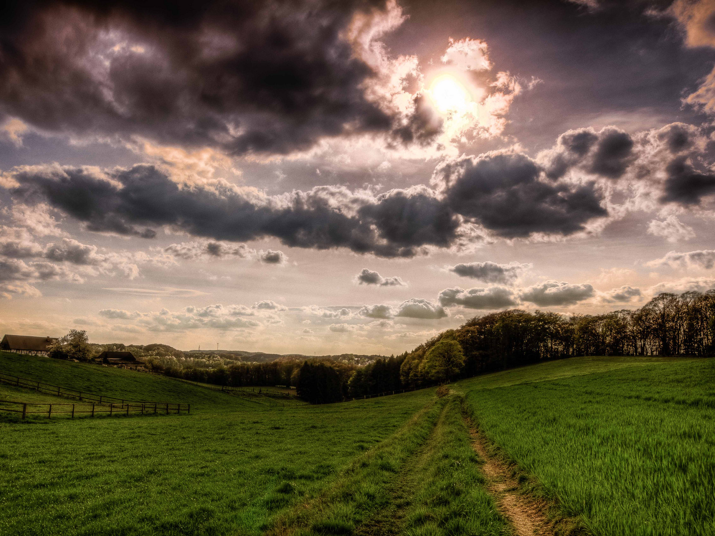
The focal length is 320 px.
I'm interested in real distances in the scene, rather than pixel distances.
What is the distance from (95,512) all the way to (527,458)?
44.9ft

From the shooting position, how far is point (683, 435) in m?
10.4

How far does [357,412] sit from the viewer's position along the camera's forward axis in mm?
42170

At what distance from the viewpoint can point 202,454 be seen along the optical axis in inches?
698

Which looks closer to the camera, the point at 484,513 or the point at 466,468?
the point at 484,513

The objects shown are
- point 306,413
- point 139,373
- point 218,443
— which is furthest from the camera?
point 139,373

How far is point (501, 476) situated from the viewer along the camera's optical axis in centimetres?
1021

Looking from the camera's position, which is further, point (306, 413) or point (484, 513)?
point (306, 413)

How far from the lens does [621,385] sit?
2888 centimetres

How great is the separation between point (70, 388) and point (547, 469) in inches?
2569

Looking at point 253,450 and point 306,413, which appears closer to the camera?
point 253,450

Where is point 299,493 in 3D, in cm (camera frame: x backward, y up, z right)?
(-1102, -785, -203)

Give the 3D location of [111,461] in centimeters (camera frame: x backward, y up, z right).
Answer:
(-1623, -995, -1260)

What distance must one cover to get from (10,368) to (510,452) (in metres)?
75.0

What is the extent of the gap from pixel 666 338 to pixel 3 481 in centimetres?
10653

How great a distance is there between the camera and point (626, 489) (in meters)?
6.71

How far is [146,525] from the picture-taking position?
869 cm

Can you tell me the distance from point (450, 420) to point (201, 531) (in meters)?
19.8

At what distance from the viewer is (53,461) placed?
15487 mm

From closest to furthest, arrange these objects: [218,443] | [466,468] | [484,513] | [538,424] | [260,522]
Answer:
[484,513], [260,522], [466,468], [538,424], [218,443]

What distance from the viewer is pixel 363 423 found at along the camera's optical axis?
2983 centimetres

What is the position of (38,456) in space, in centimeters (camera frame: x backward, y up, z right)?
(-1609, -966, -1623)

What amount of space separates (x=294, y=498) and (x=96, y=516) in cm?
590
